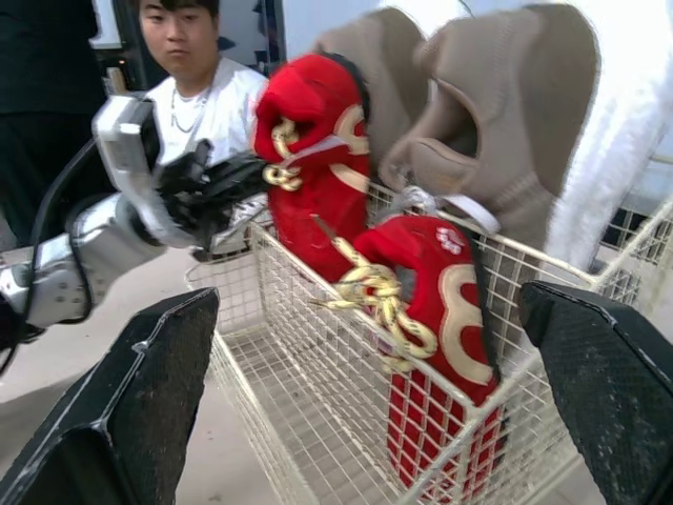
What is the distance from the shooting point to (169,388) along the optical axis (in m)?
0.073

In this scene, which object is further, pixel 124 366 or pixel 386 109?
pixel 386 109

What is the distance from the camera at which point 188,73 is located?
883 millimetres

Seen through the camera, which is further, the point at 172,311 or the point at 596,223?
the point at 596,223

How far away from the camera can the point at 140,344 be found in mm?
68

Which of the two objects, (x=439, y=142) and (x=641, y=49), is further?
(x=439, y=142)

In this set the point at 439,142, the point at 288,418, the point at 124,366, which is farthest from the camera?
the point at 288,418

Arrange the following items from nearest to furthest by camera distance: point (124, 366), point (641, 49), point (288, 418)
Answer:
point (124, 366) < point (641, 49) < point (288, 418)

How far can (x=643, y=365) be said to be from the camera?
2.43 inches

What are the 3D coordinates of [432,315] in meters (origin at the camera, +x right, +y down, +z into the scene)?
(0.045, 0.027, 0.190)

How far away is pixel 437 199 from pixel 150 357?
0.189 metres

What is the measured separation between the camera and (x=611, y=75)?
17.0 cm

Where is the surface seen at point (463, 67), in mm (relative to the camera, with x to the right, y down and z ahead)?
(57, -84, 181)

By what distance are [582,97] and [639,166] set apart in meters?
0.042

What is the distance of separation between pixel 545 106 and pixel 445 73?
47 mm

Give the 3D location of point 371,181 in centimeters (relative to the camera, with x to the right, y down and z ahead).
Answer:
(2.5, -5.1, 28.2)

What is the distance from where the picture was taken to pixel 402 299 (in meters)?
0.200

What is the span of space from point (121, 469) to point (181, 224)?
0.865 feet

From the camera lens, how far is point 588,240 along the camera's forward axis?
0.190 meters

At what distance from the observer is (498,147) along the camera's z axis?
18.5 centimetres

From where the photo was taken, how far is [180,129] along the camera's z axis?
928 mm

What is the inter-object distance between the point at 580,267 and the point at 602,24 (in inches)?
4.24

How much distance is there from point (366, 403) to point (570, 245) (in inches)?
8.66
